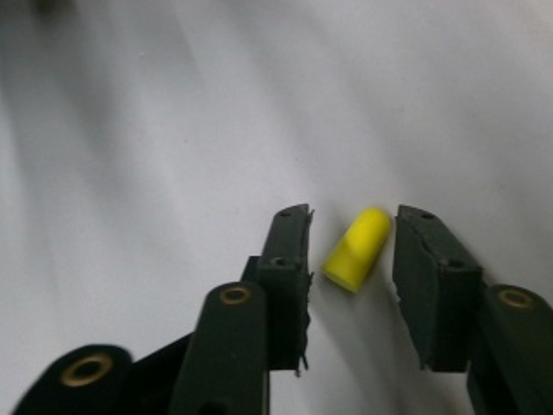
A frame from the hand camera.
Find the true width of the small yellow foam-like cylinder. Close to 1.1 centimeters.
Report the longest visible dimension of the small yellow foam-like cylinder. I'd say 2.5 centimeters.
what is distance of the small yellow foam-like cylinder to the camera Approximately 10.4 centimeters.
